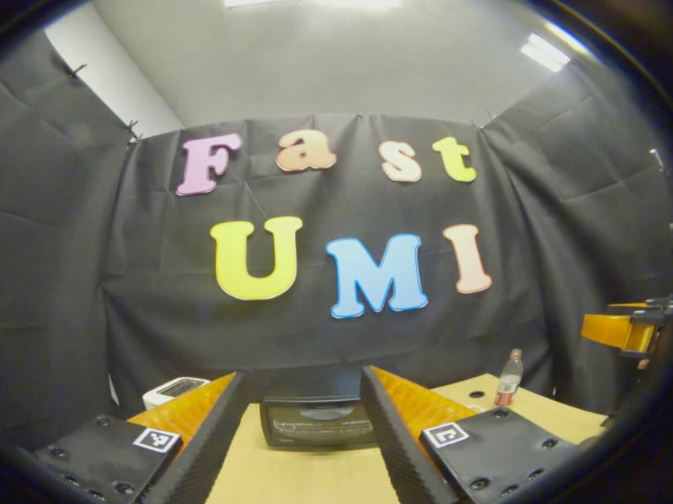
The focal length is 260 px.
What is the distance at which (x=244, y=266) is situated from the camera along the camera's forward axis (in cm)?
91.1

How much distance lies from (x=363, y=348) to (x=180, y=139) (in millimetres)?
1404

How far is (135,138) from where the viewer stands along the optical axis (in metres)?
1.015

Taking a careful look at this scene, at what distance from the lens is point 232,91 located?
1.935 m

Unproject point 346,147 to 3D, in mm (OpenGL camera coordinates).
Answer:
(63, 547, -1107)

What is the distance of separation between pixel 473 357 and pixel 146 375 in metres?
1.339

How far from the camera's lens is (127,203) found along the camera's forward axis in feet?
2.854

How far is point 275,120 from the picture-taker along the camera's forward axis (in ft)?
3.690

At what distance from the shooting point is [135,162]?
36.68 inches

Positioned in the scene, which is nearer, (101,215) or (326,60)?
(101,215)

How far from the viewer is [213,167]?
1.016m

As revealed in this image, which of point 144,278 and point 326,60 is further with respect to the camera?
point 326,60

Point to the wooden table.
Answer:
[296,491]

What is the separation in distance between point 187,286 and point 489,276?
1.251m

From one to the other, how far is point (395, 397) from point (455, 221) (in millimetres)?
1118

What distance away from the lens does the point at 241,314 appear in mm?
858

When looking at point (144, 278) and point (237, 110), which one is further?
point (237, 110)

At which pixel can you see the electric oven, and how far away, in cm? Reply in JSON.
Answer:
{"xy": [319, 420], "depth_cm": 48.1}

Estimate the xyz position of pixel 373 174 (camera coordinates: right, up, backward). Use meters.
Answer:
(0.174, 0.391, -1.097)
